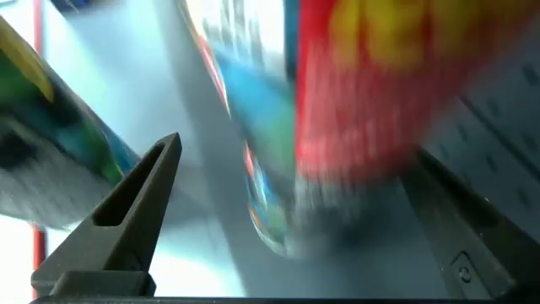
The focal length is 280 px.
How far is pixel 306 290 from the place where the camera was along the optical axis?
177 millimetres

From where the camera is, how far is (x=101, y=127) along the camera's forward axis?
0.14 meters

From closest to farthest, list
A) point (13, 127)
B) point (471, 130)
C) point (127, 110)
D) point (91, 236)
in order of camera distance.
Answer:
point (91, 236), point (13, 127), point (471, 130), point (127, 110)

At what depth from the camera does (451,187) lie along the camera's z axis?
0.09 meters

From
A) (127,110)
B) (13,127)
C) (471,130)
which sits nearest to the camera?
(13,127)

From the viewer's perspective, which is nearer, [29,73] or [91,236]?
[91,236]

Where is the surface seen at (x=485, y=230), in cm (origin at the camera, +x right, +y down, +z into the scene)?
(6.0, 2.0, 7.4)

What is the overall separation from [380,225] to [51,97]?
0.20m

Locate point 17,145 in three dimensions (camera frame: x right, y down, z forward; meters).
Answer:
(-0.091, -0.004, 0.102)

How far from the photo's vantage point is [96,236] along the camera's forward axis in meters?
0.07

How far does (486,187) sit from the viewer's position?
161 mm

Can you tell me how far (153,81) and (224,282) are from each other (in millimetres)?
186

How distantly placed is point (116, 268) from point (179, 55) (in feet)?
0.81

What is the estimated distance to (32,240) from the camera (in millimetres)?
199

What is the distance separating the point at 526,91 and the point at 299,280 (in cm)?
15.7

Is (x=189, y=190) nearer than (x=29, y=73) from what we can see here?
No

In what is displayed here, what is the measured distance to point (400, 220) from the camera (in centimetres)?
19.5

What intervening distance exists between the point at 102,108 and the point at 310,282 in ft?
0.73

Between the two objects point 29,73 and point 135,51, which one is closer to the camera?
point 29,73

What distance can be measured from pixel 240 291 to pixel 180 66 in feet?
0.67

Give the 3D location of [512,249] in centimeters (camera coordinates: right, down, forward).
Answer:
(6.3, 2.4, 6.9)

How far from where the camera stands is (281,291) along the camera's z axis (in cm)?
17.7

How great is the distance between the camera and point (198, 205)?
0.676ft
